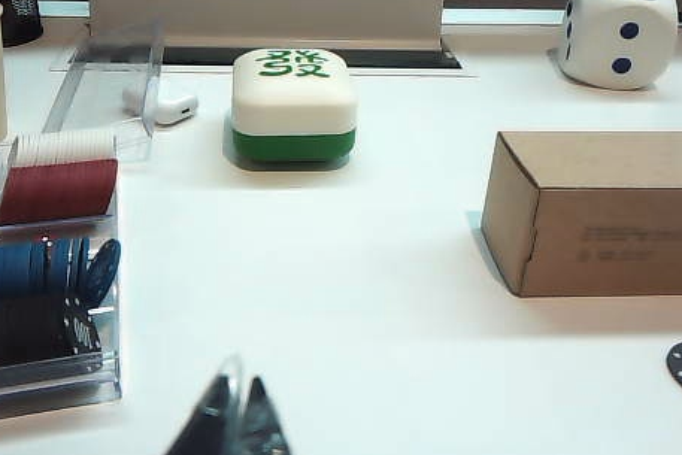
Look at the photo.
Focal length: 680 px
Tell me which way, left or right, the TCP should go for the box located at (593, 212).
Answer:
right
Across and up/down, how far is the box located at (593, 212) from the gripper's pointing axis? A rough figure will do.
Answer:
Move the gripper 15 cm to the right and 12 cm down.
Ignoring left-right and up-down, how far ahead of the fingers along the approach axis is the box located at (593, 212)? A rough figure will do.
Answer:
The box located at (593, 212) is 21 cm ahead.
